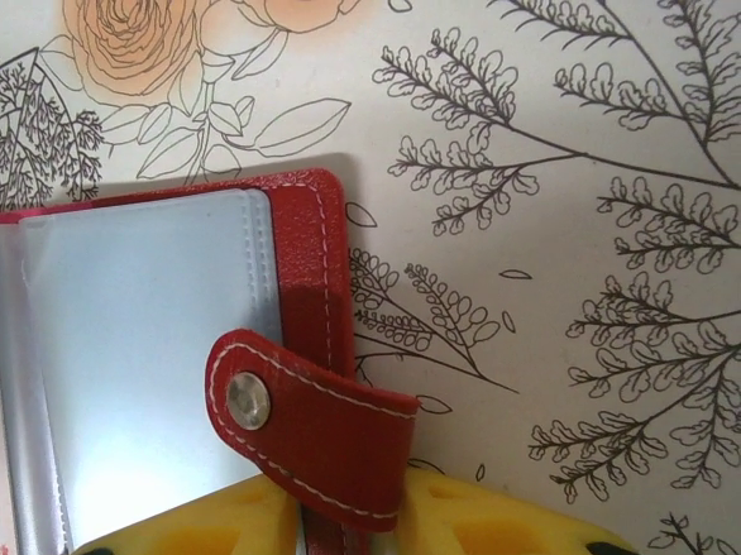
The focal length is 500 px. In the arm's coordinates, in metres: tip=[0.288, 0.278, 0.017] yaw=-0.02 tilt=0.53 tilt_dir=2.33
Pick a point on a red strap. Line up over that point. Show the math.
Red strap: pixel (334, 439)
Where the gripper would land: (346, 491)
Offset right in the picture ≈ 0.005 m (measured parallel to the ground, though from here the point appears left of the landing spot)
Offset up in the picture ≈ 0.016 m
Picture right, in the arm's axes = (cos(yaw), sin(yaw)) = (cos(-0.02), sin(-0.02)) = (1.000, -0.020)
Picture up, in the arm's axes = (-sin(yaw), cos(yaw)) = (0.020, 1.000)
Move = offset right × picture right + offset up × picture up = 0.005 × (1.000, -0.020) + 0.016 × (0.020, 1.000) = (0.005, 0.016) m
New position = tip + move = (0.288, 0.278) + (0.005, 0.016) = (0.293, 0.294) m
Length of the move = √(0.005² + 0.016²) = 0.017 m
Lined up to begin with (within 0.02 m)? 0.017 < 0.02, so yes
